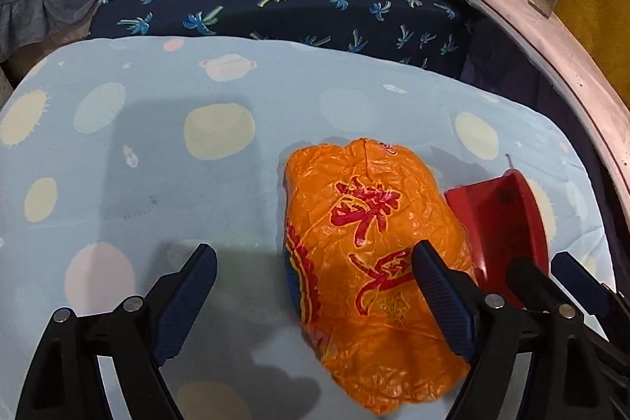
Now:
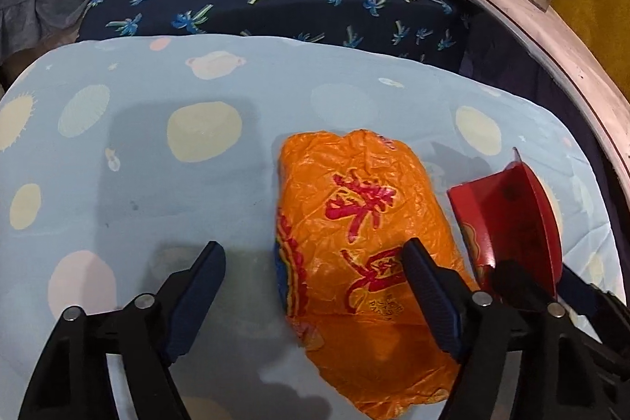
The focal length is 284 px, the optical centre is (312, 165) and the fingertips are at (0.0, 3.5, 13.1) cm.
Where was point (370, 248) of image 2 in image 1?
[378, 251]
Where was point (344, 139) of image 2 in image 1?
[345, 149]
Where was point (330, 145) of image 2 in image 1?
[332, 156]
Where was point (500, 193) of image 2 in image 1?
[495, 197]
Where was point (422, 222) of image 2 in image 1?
[428, 222]
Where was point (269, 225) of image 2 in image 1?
[280, 231]
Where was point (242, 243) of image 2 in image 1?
[256, 243]
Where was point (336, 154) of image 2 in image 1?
[338, 163]
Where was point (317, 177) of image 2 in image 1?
[321, 186]
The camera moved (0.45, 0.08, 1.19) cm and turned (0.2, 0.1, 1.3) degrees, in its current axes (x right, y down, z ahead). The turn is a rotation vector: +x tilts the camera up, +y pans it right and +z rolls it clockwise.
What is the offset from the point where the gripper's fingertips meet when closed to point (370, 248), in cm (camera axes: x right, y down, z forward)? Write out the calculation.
Match in image 1: (378, 251)
Lens distortion: small
Without the rotation = (378, 251) rotated by (-0.2, -0.1, -1.3) degrees = (379, 251)
Parallax in x = 379 - 370 = 9 px, too small to triangulate
Depth by eye: about 10.4 cm
Right of the camera: about 2.2 cm
Down from the camera: about 3.2 cm
Offset = (right, down, depth) - fingertips = (2.2, 3.2, 10.4) - (0.0, 3.5, 13.1) = (2.2, -0.3, -2.7) cm
If I closed now, would that point be between the fingertips? maybe
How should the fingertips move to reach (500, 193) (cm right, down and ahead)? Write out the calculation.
Match in image 1: (495, 197)
Lens distortion: too large to triangulate
Depth by eye: about 13.5 cm
Right of the camera: about 10.7 cm
Down from the camera: about 1.6 cm
Offset = (right, down, depth) - fingertips = (10.7, 1.6, 13.5) - (0.0, 3.5, 13.1) = (10.7, -1.9, 0.4) cm
If I closed now, would that point be between the fingertips? no
